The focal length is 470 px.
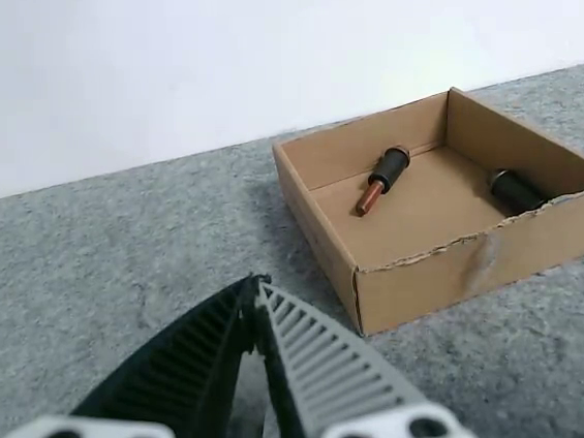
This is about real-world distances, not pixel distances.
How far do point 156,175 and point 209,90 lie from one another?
0.308 feet

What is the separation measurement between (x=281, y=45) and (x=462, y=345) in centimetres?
29.7

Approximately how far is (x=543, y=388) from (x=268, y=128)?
0.325 m

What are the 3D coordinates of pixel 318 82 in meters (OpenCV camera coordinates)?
(0.025, -0.129, 0.439)

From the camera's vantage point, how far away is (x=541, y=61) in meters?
0.456

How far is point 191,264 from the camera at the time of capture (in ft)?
1.069

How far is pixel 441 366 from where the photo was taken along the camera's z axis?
0.761 feet

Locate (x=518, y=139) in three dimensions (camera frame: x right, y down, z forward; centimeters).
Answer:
(14.7, -5.1, 30.7)

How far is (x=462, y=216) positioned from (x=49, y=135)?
370 mm

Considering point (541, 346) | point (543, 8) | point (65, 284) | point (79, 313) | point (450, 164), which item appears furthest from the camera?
point (543, 8)

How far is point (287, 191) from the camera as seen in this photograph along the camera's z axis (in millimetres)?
336

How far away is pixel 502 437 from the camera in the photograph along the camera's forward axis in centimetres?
20.1

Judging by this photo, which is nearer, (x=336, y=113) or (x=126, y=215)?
(x=126, y=215)

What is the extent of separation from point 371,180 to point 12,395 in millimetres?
266

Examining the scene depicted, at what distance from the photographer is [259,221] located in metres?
0.352

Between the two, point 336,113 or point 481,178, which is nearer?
point 481,178

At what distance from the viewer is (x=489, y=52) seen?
44.4cm

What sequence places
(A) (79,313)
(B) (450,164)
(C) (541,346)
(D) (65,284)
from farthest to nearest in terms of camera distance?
(B) (450,164) → (D) (65,284) → (A) (79,313) → (C) (541,346)

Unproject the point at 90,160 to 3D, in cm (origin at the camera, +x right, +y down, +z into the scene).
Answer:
(-19.7, -5.7, 45.3)

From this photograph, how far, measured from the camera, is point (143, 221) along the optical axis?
380 mm

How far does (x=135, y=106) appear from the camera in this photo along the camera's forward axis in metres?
0.429

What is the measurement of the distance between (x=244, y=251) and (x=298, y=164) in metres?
0.078

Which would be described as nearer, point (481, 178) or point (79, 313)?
point (79, 313)
